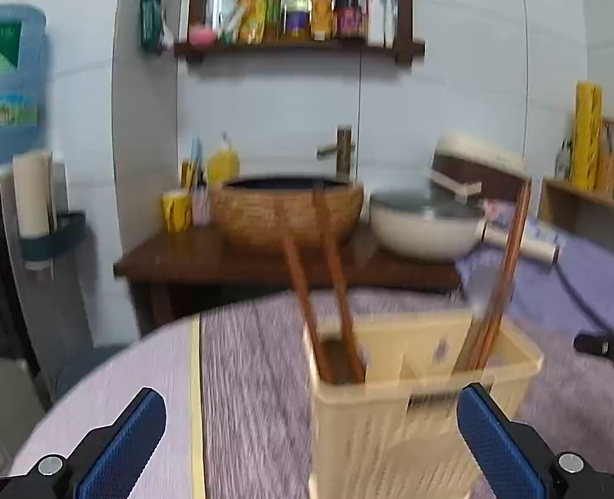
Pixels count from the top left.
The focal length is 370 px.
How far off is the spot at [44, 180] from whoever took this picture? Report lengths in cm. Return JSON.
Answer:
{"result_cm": 58.1}
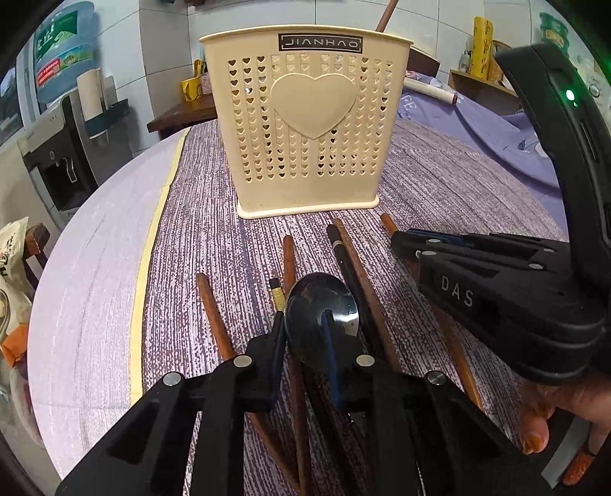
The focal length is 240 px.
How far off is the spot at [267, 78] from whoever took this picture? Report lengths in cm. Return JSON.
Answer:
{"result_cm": 11.4}
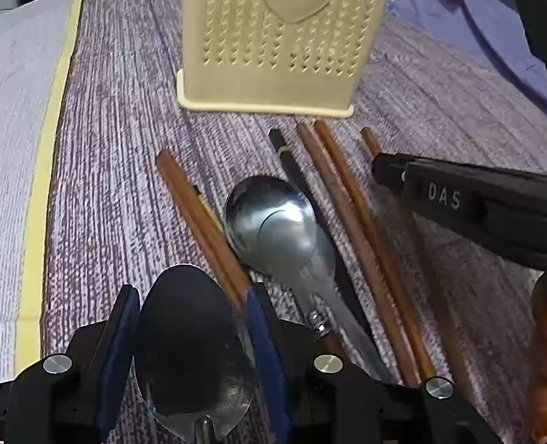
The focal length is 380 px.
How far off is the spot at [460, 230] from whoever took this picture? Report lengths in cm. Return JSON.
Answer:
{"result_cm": 11.6}
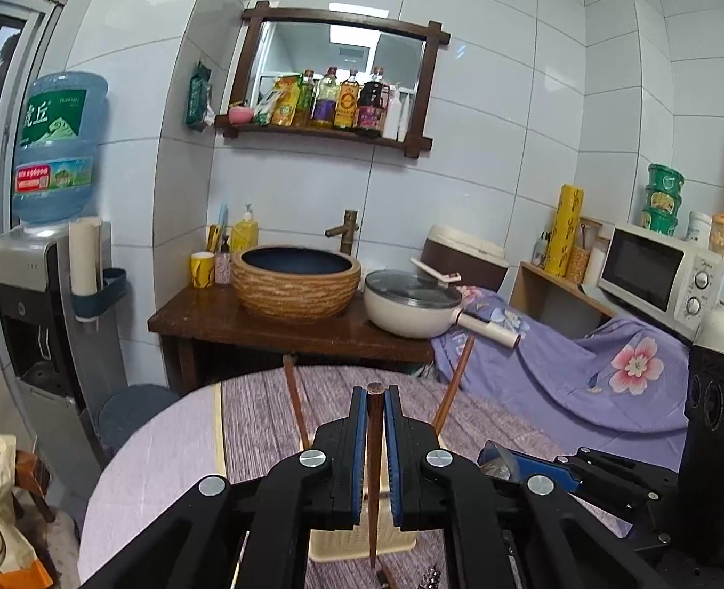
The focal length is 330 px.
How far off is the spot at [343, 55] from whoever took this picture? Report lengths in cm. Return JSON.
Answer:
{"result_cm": 97.4}
